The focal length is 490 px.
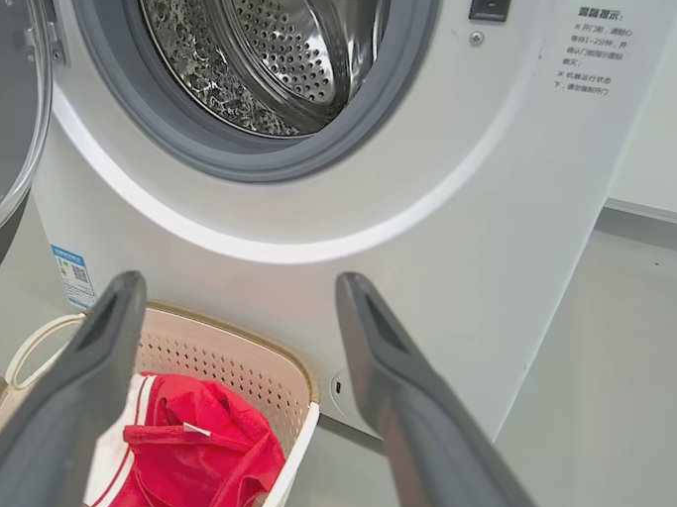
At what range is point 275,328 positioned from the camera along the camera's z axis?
19.89 inches

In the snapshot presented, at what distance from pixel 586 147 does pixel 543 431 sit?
1.369 feet

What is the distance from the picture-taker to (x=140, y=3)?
1.483ft

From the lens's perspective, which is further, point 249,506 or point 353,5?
point 353,5

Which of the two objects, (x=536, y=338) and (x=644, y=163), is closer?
(x=536, y=338)

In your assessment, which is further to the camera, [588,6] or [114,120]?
[114,120]

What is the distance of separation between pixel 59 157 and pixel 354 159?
329mm

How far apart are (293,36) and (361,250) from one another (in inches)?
17.72

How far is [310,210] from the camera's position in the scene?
0.432m

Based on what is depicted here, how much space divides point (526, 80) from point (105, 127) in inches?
14.77

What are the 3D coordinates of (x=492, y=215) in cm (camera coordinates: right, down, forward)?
(10.0, -2.6, 36.2)

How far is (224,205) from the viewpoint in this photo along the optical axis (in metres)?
0.464

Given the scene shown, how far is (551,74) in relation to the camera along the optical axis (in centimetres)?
30.3

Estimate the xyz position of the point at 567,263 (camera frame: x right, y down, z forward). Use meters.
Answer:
(0.147, 0.007, 0.365)

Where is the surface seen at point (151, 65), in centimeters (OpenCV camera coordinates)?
(-18.7, -19.2, 46.5)

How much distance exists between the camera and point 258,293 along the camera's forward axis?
487 mm

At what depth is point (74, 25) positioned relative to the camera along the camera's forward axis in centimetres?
40.6

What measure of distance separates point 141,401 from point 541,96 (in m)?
0.413

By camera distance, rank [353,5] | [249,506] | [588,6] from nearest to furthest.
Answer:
[588,6] → [249,506] → [353,5]

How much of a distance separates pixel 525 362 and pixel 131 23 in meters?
0.462

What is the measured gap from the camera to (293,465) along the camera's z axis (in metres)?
0.380

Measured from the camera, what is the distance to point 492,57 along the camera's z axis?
0.323 m

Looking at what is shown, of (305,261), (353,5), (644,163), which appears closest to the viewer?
(305,261)
